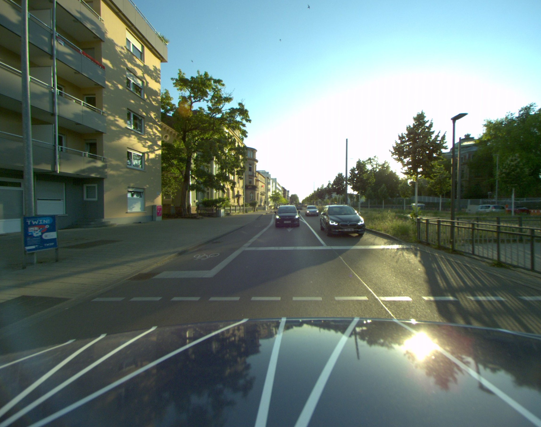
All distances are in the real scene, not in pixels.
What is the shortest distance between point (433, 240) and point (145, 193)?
18876mm

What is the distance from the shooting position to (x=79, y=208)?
14.0 m

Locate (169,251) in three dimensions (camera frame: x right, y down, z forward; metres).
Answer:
(-3.57, 1.36, 8.04)

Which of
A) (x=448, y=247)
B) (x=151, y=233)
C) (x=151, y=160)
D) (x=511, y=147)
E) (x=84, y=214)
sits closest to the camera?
(x=448, y=247)

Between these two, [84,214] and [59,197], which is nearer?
[59,197]

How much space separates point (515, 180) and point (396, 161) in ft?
58.0

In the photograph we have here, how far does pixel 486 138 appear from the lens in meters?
46.3

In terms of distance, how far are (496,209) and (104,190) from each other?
32.8m

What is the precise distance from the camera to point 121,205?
15257 mm

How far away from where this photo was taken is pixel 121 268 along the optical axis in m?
6.15

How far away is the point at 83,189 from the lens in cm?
1410

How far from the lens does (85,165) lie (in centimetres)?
1263

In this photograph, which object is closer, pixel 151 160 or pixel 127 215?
pixel 127 215

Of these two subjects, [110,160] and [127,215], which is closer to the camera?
[110,160]

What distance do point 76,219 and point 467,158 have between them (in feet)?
328

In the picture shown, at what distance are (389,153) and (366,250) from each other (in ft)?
21.1

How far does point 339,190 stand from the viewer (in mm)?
30268

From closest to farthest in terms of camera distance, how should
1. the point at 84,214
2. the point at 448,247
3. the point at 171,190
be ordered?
the point at 448,247
the point at 84,214
the point at 171,190

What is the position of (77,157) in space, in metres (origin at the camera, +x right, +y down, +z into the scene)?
(-11.58, -3.41, 13.78)

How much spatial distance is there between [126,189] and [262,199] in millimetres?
63311

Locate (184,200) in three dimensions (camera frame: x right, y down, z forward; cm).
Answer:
(-848, -132, 2226)

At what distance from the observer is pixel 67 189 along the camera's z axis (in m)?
13.3

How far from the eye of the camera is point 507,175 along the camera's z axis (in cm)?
1891
